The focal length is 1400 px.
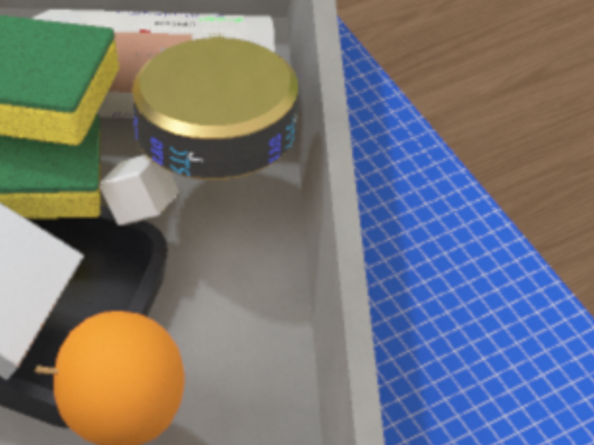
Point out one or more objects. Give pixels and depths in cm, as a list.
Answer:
- can (215,109): 70.9 cm
- sponge (8,76): 71.5 cm

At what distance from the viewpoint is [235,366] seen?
734mm

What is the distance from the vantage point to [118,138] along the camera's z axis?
0.813 metres

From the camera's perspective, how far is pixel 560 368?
30.24 inches

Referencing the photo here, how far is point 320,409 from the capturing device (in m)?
0.725

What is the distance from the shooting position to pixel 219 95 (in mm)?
717

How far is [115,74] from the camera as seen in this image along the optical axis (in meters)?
0.752
